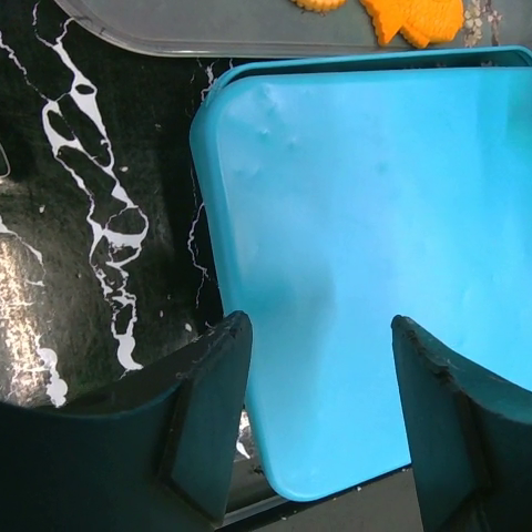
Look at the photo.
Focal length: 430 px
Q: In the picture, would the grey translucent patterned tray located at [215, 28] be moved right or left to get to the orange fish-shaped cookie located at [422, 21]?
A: Right
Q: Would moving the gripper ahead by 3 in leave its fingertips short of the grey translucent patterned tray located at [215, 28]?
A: Yes
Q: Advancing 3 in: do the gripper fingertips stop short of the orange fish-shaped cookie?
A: Yes
